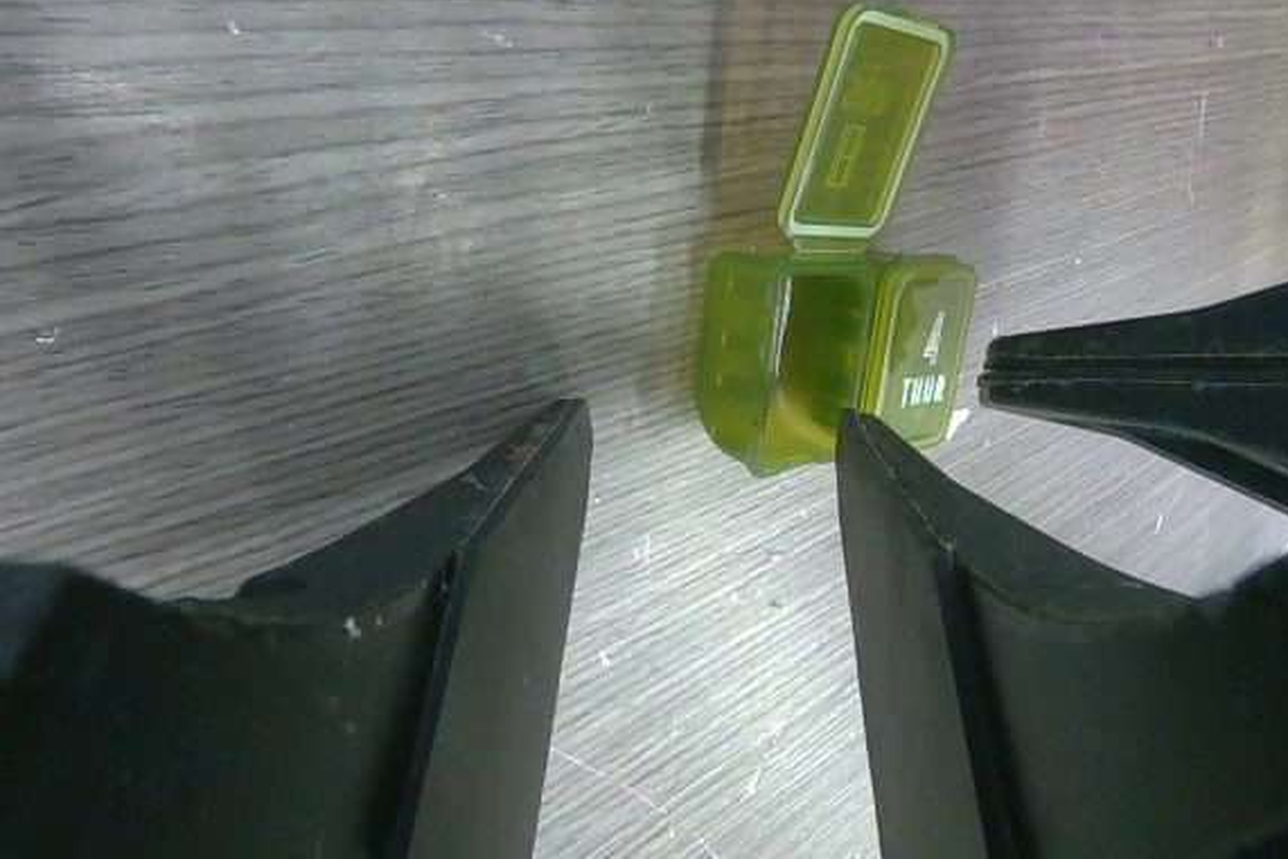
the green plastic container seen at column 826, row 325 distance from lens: 16.7 cm.
